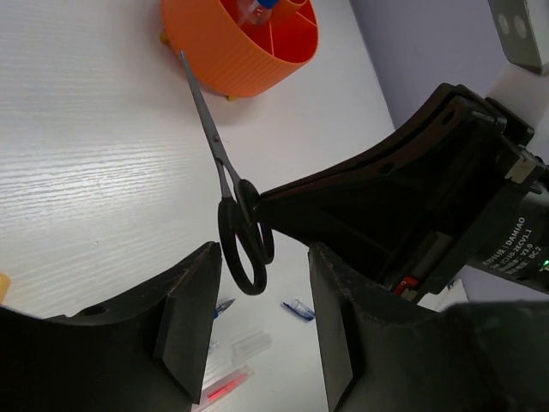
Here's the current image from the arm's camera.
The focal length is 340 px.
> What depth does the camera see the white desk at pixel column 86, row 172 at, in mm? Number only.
256
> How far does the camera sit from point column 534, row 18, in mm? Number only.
131
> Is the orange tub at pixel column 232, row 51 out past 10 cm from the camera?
yes
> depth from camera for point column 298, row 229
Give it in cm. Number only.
18.8
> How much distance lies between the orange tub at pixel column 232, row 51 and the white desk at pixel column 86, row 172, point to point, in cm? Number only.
15.9
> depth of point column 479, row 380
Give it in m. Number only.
0.031
